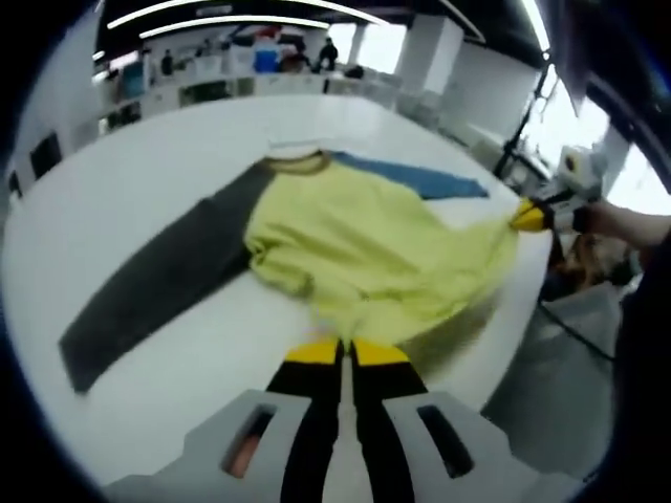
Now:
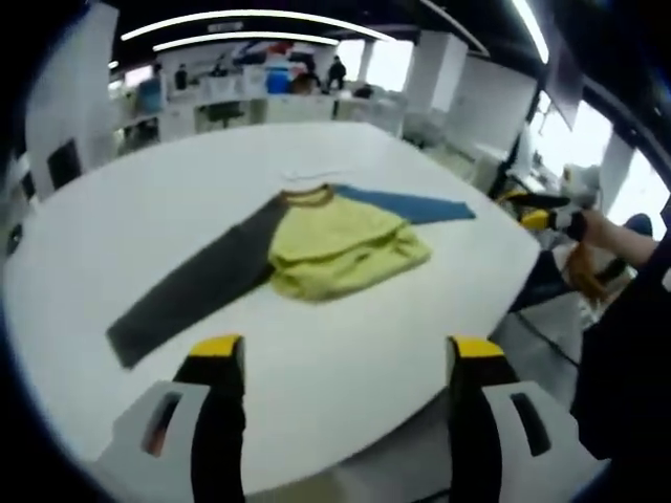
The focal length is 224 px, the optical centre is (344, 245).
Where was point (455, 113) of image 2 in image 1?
[449, 97]
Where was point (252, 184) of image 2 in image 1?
[231, 153]
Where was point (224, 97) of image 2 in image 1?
[210, 77]
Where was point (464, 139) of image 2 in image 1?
[460, 123]
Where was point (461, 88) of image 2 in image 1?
[456, 72]
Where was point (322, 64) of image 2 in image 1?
[312, 46]
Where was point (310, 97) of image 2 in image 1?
[300, 76]
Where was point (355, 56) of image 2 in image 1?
[347, 39]
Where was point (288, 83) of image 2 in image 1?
[277, 63]
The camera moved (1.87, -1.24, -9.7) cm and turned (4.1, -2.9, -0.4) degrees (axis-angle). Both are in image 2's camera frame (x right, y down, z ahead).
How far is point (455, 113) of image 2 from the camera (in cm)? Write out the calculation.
In image 1: (449, 97)
Lens distortion: too large to triangulate
Depth: about 389.8 cm
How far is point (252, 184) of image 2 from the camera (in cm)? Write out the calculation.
In image 1: (231, 153)
Lens distortion: too large to triangulate
Depth: about 52.2 cm
